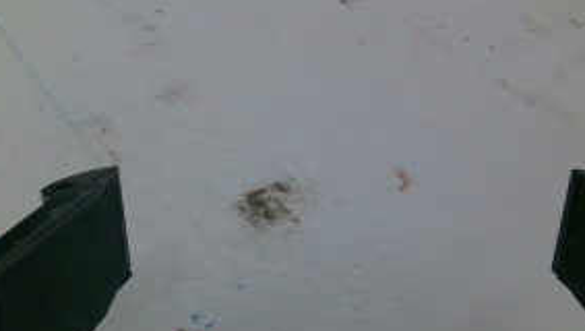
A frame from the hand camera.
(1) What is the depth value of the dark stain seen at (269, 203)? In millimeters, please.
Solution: 170 millimeters
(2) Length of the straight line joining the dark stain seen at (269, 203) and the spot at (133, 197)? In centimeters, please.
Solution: 5.1 centimeters
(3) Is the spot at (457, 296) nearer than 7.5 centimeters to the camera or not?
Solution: no
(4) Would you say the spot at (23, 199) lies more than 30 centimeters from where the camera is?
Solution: no
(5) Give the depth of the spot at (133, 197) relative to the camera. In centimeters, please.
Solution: 16.7 centimeters
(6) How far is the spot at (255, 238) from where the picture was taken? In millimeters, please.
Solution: 160 millimeters
